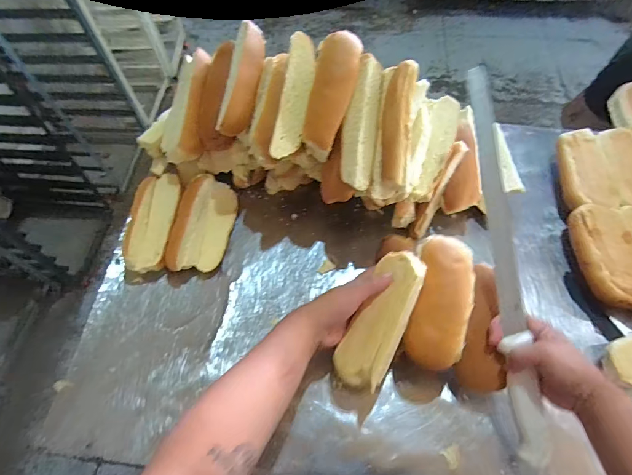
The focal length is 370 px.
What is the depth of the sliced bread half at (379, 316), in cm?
42.1
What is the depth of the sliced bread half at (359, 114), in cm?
45.5
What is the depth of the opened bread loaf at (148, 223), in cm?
56.3
